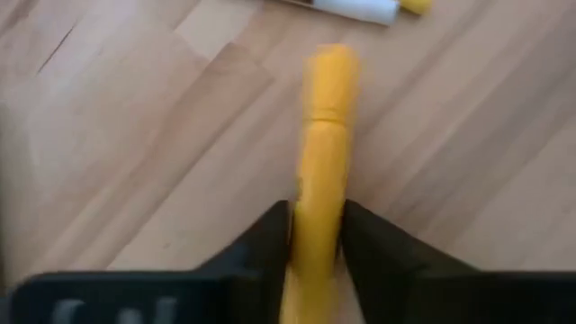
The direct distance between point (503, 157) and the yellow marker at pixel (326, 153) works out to 6 cm.
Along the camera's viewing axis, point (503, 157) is 9 cm out.
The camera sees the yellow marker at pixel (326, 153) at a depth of 9 cm.
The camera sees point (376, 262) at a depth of 7 cm.
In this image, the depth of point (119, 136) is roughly 11 cm.
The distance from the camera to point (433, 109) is 10 cm.
